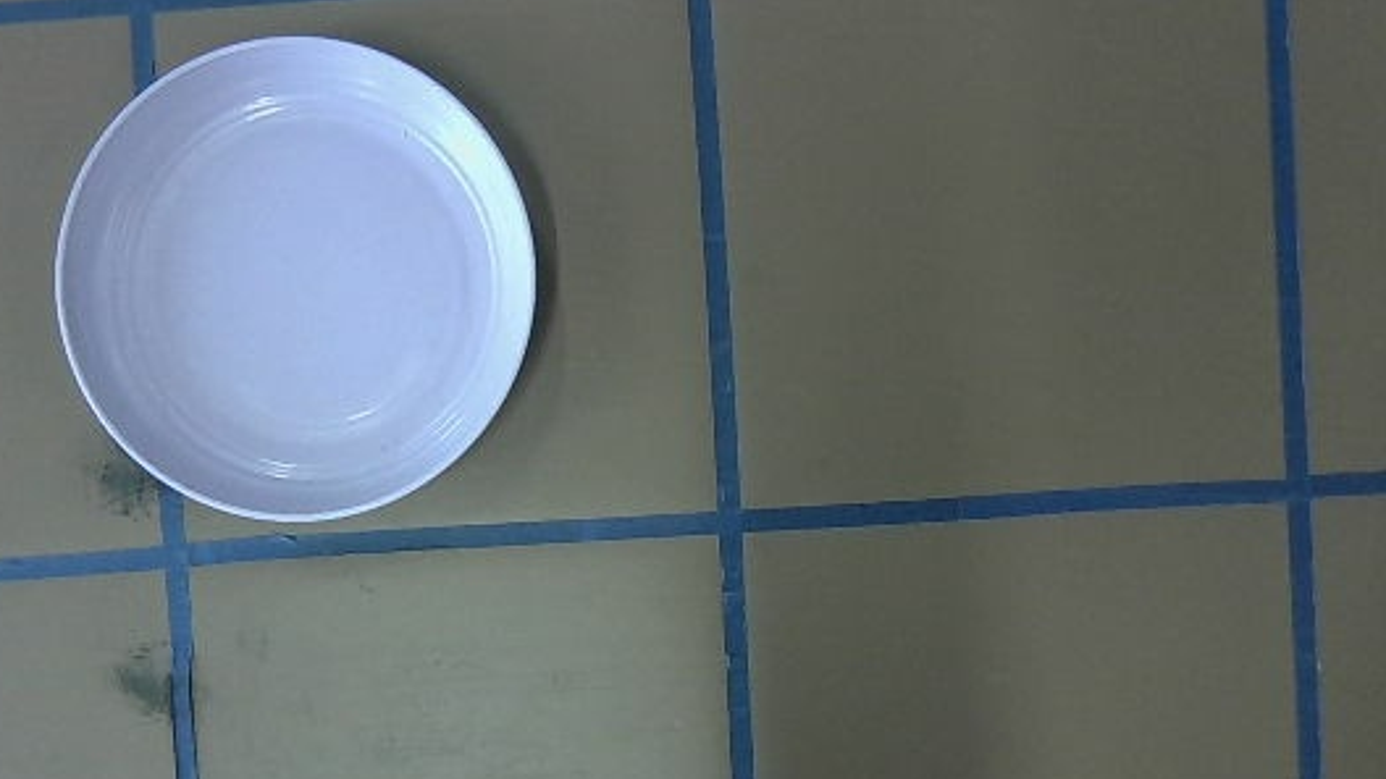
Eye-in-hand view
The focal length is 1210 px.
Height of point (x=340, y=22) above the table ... 0 mm
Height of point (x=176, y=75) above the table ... 24 mm
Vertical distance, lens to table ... 520 mm
